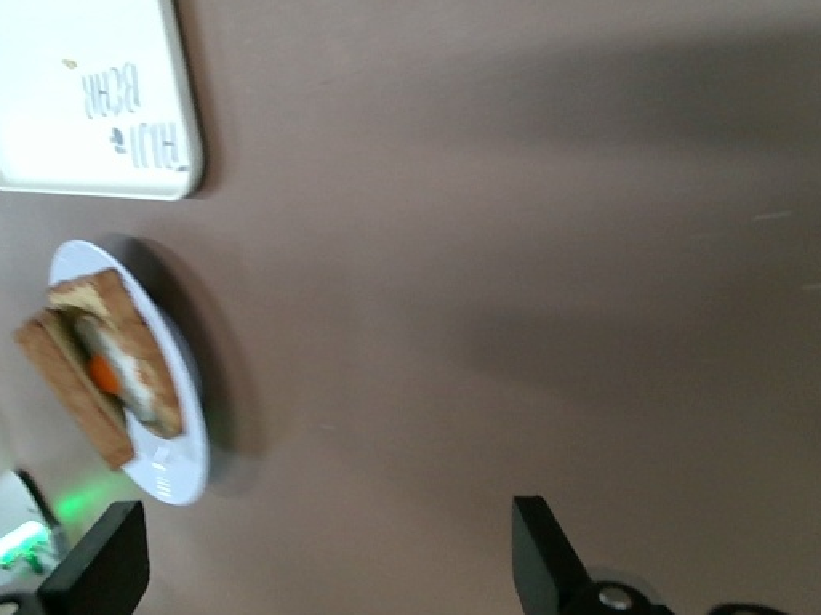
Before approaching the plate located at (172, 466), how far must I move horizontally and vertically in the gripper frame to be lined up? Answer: left 0.142 metres and down 0.121 metres
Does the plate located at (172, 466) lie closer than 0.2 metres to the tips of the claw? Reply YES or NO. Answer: NO
